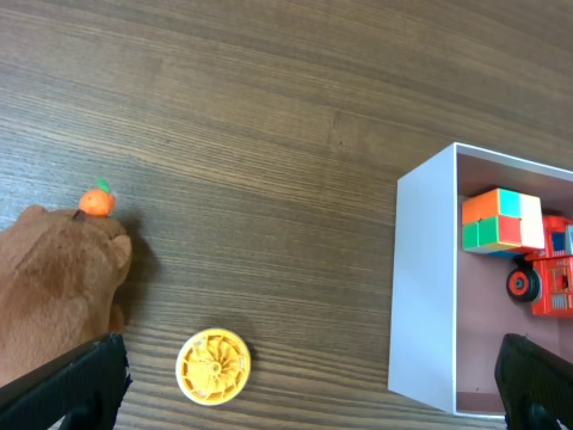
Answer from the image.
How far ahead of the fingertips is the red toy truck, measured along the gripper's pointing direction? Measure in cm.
20.9
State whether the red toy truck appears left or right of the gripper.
right
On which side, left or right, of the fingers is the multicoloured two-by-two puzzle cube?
right
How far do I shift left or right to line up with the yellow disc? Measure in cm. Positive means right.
-7.0
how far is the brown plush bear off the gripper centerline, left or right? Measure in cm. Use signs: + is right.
-14.8
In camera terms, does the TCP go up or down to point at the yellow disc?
down
